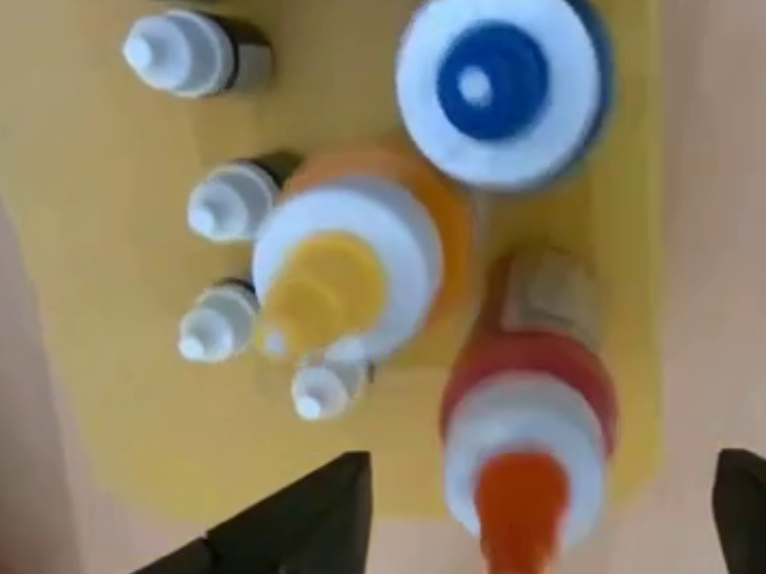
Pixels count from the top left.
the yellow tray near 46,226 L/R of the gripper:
left
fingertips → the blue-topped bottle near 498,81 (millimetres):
59
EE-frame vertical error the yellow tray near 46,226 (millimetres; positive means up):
23
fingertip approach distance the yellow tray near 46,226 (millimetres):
113
